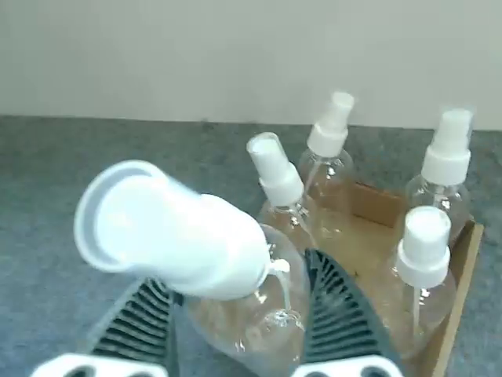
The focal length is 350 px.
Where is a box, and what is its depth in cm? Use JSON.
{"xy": [377, 210], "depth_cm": 29.9}
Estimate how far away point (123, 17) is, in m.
0.37
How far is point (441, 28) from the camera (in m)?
0.30
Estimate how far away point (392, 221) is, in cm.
29.8
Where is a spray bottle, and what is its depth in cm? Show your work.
Pixel: (325, 166)
Opposite edges: (299, 164), (352, 165)
Apparent size = √((352 - 299)² + (165 - 164)²) = 53 px
Real size ≈ 3.8 cm
Depth = focal length × real size / apparent size = 350 × 3.8 / 53 = 25.1 cm
